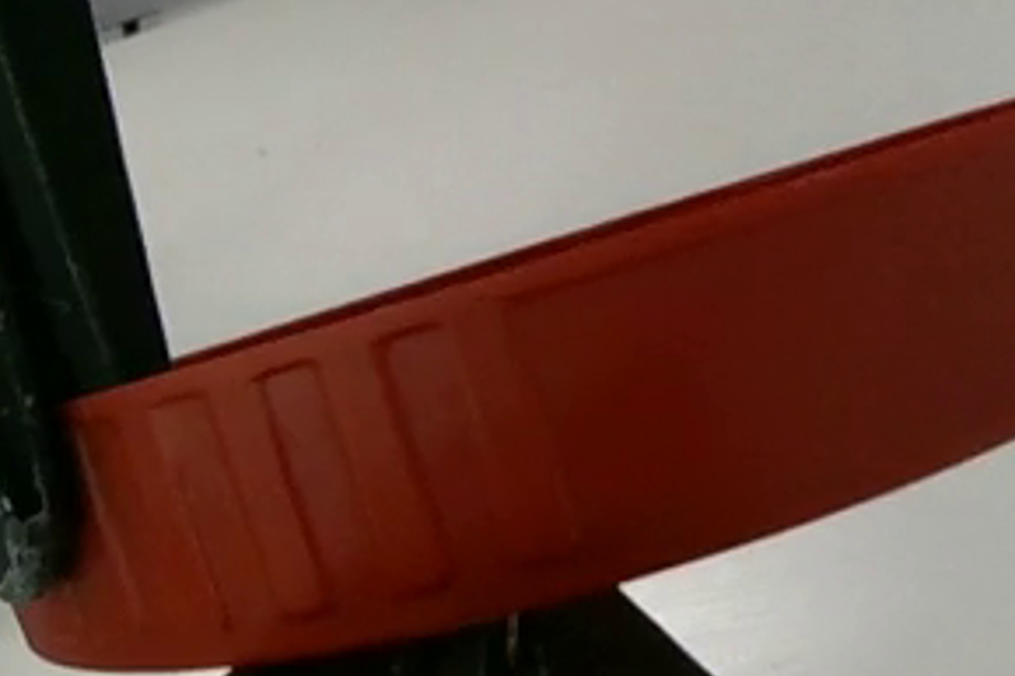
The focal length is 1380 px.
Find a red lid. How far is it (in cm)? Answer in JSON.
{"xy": [596, 408], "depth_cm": 8.0}
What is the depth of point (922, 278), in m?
0.084
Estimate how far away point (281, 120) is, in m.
0.566
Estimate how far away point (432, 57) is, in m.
0.561
